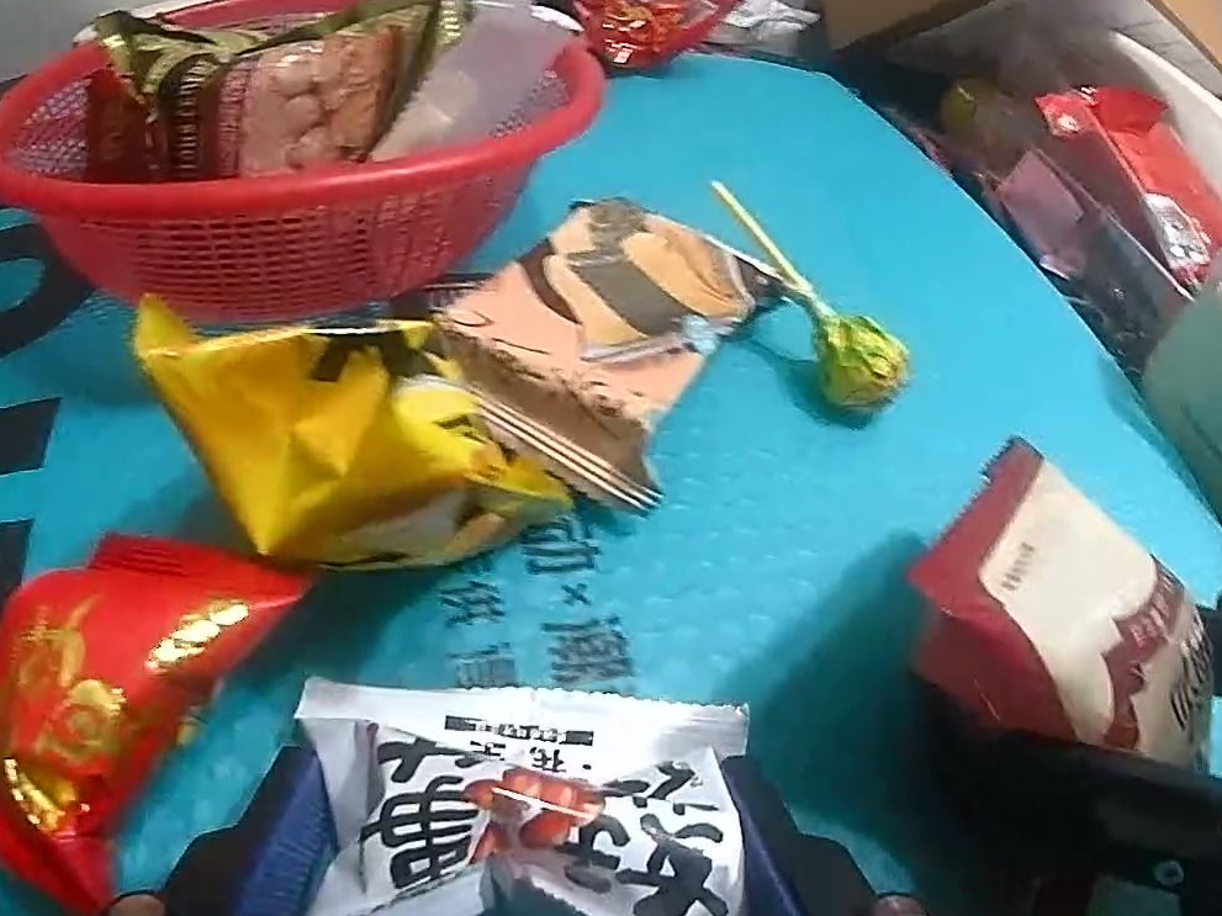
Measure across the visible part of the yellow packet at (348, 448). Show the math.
Real size ≈ 3.6 cm
Endpoints: (337, 568), (360, 329)
Size in the image = √((360 - 337)² + (568 - 329)²) = 240 px
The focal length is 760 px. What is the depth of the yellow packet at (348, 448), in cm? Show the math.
Depth = focal length · real size / size in the image = 760 · 3.6 / 240 = 11.4 cm
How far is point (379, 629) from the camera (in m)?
0.143
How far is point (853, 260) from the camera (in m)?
0.236
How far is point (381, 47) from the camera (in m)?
0.139
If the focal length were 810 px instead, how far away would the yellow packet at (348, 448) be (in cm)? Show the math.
Depth = focal length · real size / size in the image = 810 · 3.6 / 240 = 12.2 cm
